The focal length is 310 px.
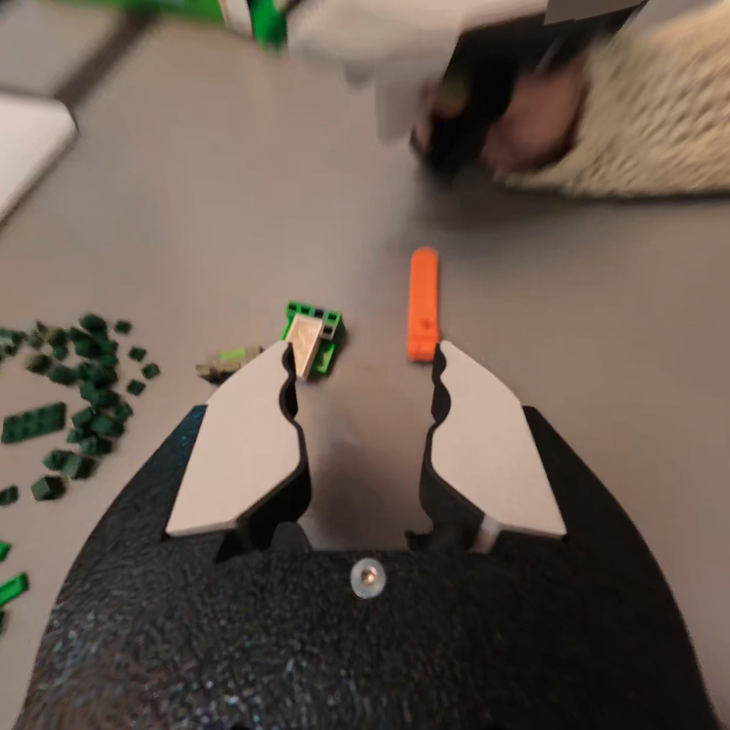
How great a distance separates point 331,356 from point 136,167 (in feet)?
0.75

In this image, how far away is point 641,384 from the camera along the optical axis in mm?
160

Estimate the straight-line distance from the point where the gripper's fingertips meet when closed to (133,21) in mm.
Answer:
441

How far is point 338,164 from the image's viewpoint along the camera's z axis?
22.7 centimetres

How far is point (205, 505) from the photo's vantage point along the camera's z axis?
0.210ft

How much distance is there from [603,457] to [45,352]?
12.61 inches

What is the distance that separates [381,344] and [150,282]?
0.521 feet

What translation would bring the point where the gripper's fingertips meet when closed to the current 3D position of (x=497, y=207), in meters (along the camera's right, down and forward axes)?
(0.089, -0.097, 0.061)

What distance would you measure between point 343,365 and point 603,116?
0.19 metres

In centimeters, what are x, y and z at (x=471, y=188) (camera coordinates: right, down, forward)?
(7.3, -12.2, 21.2)

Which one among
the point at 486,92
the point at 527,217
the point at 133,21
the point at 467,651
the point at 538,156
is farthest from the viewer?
the point at 133,21

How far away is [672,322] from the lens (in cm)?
17.0

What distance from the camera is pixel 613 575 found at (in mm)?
54

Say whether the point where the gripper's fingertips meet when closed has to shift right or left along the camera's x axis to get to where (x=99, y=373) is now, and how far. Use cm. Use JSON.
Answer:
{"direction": "left", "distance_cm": 14.9}

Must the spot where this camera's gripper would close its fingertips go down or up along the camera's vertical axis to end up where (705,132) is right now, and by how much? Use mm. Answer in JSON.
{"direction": "up", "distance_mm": 120}

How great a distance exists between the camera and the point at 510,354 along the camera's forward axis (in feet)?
0.56

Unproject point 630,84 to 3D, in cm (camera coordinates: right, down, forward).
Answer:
(14.0, -14.8, 16.2)

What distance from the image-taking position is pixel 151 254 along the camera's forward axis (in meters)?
0.21

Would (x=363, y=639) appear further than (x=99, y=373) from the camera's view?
No

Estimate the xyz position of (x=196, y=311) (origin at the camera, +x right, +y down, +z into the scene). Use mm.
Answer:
(-106, -34, 192)

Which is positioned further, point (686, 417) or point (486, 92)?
point (686, 417)

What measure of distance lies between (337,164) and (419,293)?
0.419 ft

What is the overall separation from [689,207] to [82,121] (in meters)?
0.47

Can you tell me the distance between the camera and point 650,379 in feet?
0.53

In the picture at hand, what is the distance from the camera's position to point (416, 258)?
0.617 ft

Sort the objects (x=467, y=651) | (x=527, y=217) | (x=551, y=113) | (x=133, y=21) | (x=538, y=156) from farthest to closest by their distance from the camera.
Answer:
(x=133, y=21) > (x=527, y=217) > (x=538, y=156) > (x=551, y=113) > (x=467, y=651)

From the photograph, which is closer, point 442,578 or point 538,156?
point 442,578
